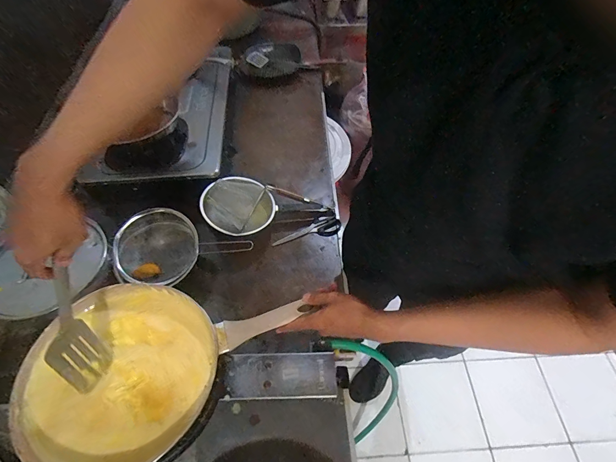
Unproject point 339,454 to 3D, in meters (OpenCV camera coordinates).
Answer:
(0.059, 0.427, 0.621)

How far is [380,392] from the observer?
1.232 metres

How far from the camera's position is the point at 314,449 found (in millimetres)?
635

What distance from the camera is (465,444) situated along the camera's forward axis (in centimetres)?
119.2

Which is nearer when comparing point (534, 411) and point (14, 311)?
point (14, 311)

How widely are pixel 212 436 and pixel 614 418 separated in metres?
1.577

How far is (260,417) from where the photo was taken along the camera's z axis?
26.22 inches

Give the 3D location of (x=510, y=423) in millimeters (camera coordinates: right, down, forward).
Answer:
(787, 748, 1262)

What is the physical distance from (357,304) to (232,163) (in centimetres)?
69.2

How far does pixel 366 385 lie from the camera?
1.237m

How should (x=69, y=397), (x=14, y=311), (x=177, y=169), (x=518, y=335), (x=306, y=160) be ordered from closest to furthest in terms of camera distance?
1. (x=518, y=335)
2. (x=69, y=397)
3. (x=14, y=311)
4. (x=177, y=169)
5. (x=306, y=160)

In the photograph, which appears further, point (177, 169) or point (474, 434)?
point (474, 434)

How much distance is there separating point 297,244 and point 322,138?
0.497 meters

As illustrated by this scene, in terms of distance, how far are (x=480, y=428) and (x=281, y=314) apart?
44.34 inches

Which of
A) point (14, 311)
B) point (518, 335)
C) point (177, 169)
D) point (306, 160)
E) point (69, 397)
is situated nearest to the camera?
point (518, 335)

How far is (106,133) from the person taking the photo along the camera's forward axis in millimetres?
363

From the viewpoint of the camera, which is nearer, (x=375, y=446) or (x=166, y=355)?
(x=166, y=355)

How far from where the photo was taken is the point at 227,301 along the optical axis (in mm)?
810

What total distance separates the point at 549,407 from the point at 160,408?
1.451 meters

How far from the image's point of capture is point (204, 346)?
559 millimetres

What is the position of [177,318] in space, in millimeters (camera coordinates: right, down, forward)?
(-236, 159, 588)

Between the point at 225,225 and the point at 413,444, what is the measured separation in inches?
41.71

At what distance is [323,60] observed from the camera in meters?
1.441
